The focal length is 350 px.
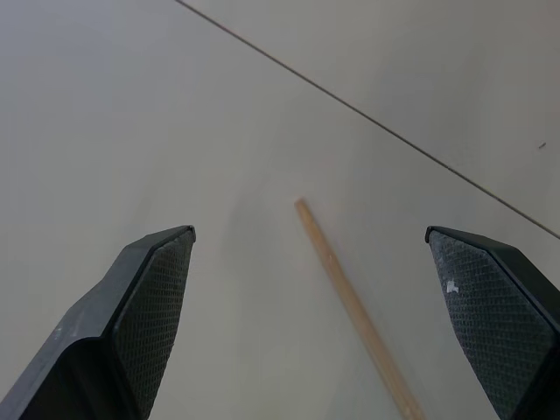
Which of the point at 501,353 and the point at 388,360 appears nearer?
the point at 501,353

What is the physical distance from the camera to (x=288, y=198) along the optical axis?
0.150 metres

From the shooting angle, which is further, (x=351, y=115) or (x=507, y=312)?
(x=351, y=115)

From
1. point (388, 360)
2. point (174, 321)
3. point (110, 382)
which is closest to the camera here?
point (110, 382)

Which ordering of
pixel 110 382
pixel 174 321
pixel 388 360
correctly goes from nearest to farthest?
1. pixel 110 382
2. pixel 174 321
3. pixel 388 360

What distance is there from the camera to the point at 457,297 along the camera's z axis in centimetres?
8.7

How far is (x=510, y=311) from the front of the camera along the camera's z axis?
0.068 metres

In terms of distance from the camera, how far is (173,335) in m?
0.084

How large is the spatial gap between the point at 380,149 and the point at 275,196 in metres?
0.055

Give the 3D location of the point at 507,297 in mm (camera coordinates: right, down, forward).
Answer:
(46, 18, 68)

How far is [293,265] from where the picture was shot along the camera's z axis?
14.5cm

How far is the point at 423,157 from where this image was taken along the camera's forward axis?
0.537 feet

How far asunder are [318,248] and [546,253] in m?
0.111

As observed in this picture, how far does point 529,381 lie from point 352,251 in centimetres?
8.9

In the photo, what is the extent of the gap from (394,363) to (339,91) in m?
0.124

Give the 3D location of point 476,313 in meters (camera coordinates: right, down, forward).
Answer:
(0.045, 0.023, 0.078)

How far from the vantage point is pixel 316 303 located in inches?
5.66

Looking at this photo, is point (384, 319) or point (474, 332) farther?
point (384, 319)

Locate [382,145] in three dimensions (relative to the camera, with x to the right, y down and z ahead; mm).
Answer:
(48, -31, 162)

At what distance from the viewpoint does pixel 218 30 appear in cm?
16.1

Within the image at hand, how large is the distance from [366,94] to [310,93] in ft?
0.090

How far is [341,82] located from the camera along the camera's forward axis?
165 mm

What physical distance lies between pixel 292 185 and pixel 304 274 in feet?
0.127
